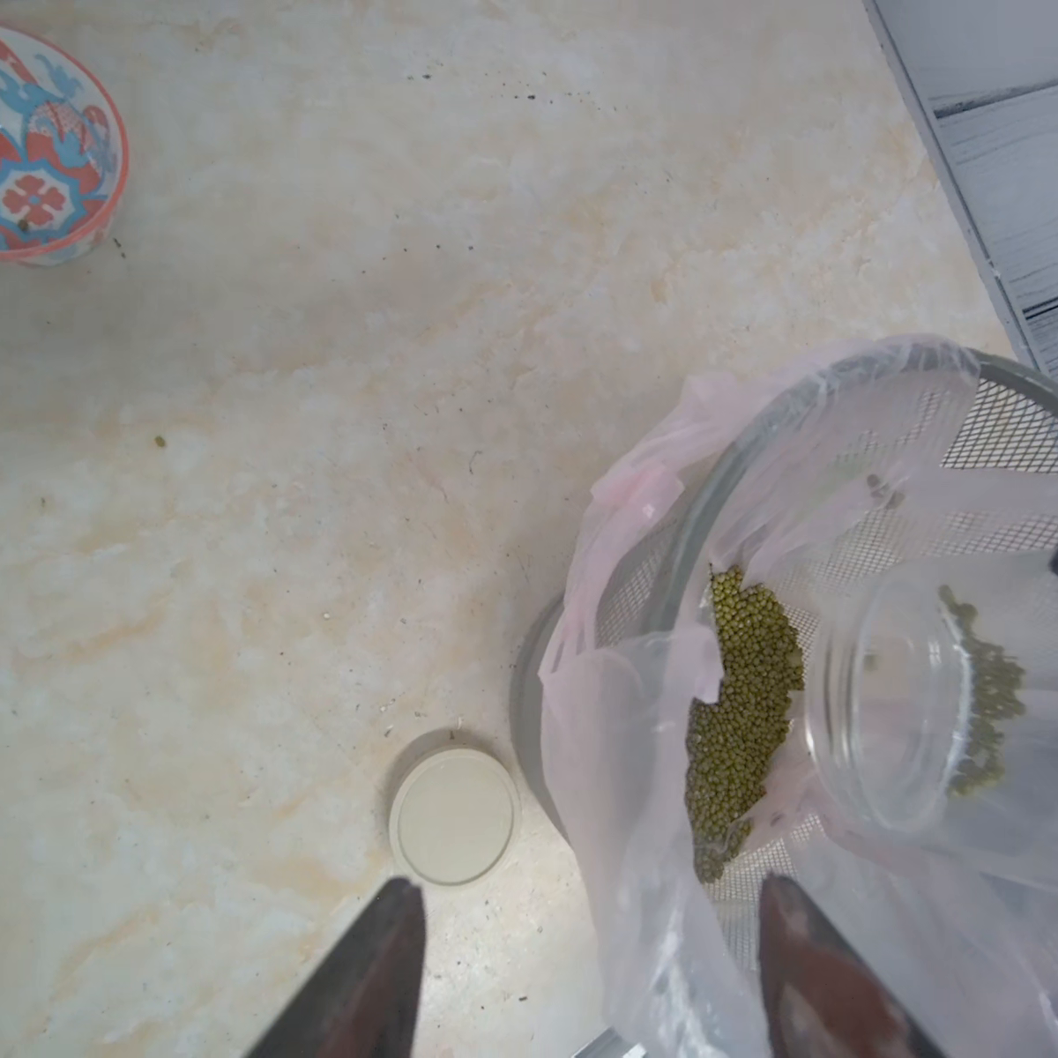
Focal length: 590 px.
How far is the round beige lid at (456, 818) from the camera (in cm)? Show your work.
Real span ≈ 7.7 cm
Endpoints: (396, 795), (511, 839)
Span in pixels = √((511 - 396)² + (839 - 795)²) = 123 px
Depth = focal length · real span / span in pixels = 590 · 7.7 / 123 = 36.9 cm
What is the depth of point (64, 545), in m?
0.331
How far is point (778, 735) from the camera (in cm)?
39.3
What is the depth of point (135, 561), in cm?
34.0
